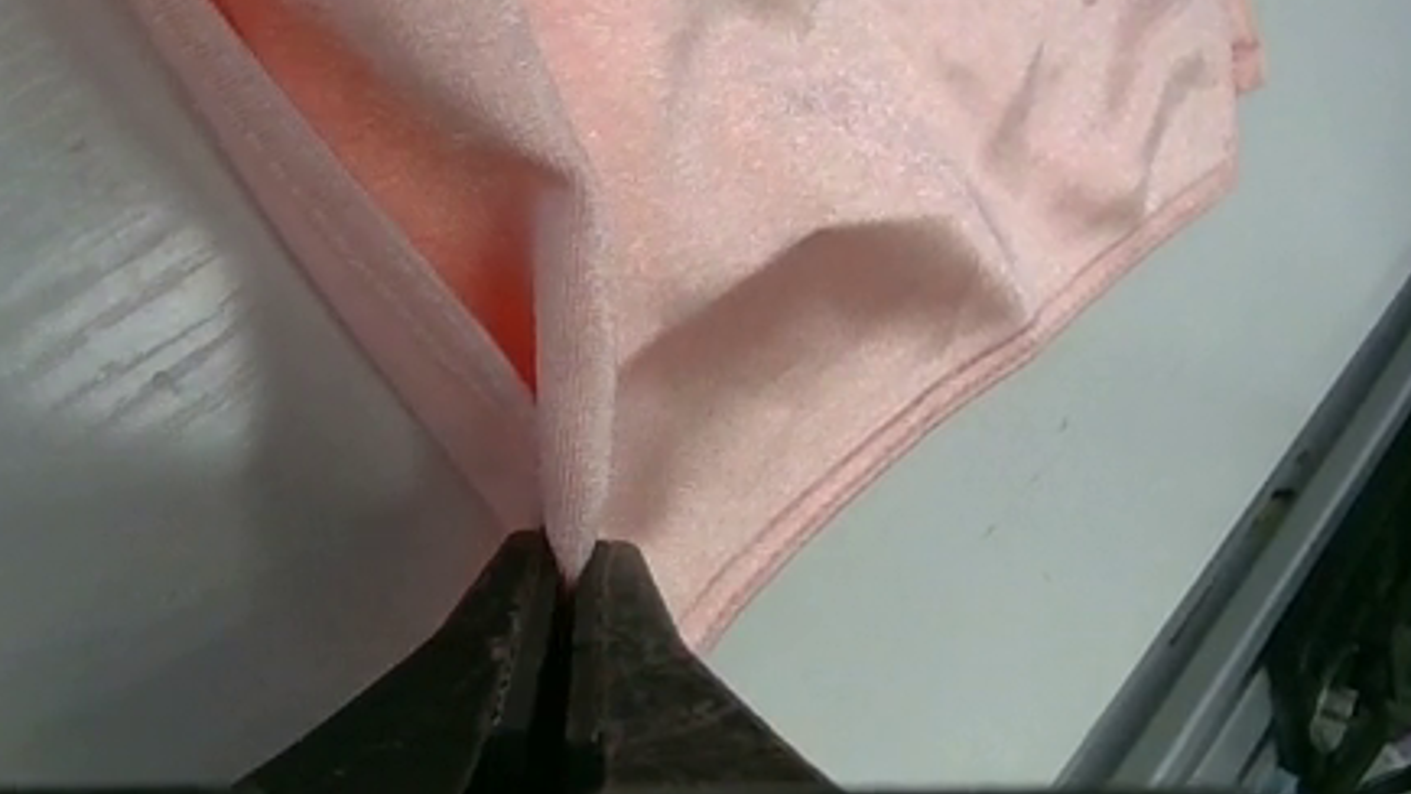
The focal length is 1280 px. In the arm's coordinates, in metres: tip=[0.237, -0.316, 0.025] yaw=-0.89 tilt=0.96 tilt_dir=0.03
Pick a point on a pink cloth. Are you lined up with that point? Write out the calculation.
Pink cloth: pixel (703, 27)
Where the gripper would land, going straight down: (497, 534)
Offset right in the picture ≈ 0.034 m
Offset up in the picture ≈ 0.064 m
Picture right, in the arm's axes = (cos(yaw), sin(yaw)) = (cos(-0.89), sin(-0.89)) = (0.629, -0.777)
Picture up, in the arm's axes = (-sin(yaw), cos(yaw)) = (0.777, 0.629)
Move = offset right × picture right + offset up × picture up = 0.034 × (0.629, -0.777) + 0.064 × (0.777, 0.629) = (0.071, 0.014) m
Target = tip + move = (0.237, -0.316) + (0.071, 0.014) = (0.308, -0.302) m
Length of the move = √(0.071² + 0.014²) = 0.072 m
Lined up (within 0.02 m)? 0.072 ≥ 0.02, so no
